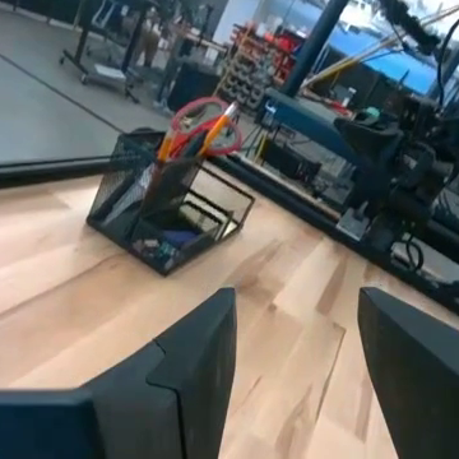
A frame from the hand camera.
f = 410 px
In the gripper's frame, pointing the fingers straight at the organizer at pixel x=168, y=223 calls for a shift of 11 centimetres to the left and 8 centimetres down.
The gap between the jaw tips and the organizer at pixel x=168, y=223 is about 33 centimetres.
